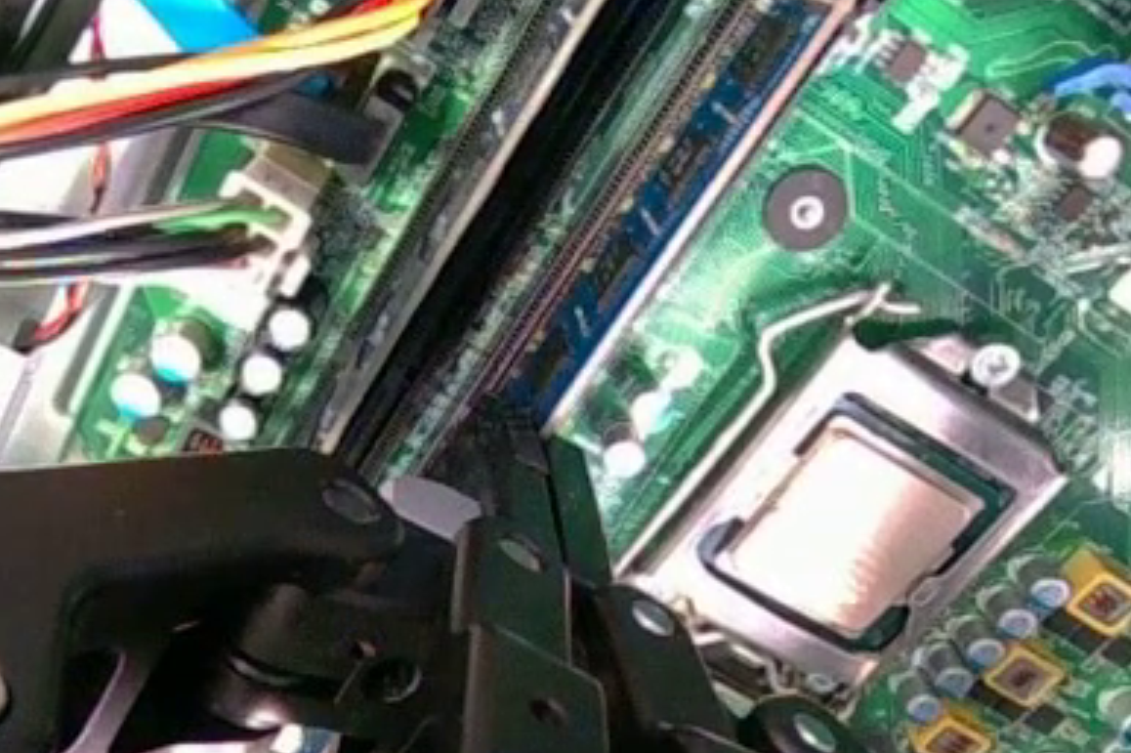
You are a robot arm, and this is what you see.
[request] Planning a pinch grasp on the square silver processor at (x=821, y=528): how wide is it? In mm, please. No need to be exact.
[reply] 55mm
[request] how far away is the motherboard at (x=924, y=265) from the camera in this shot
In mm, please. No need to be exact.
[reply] 170mm
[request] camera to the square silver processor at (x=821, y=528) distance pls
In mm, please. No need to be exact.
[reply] 188mm
